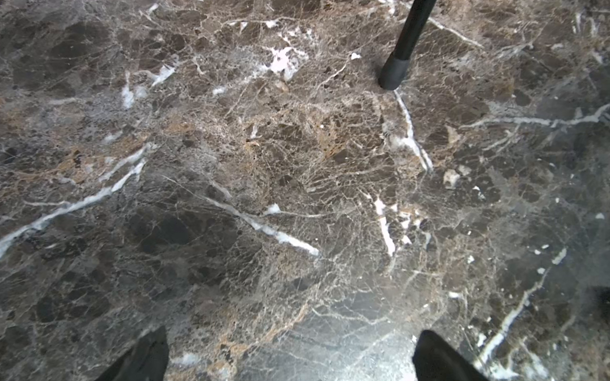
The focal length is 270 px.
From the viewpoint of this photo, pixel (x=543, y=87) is 27 centimeters away.
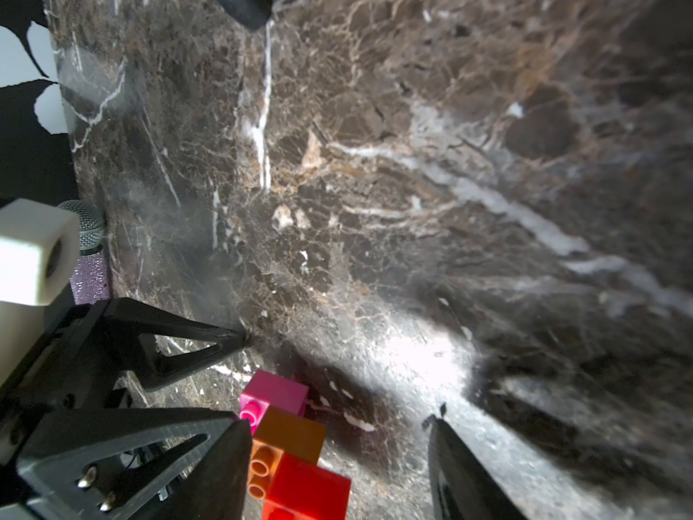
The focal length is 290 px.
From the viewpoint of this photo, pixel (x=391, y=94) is 11 centimeters away.
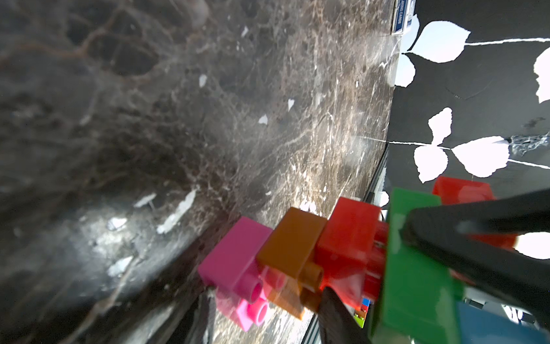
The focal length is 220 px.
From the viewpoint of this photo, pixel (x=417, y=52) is 52 centimeters away.
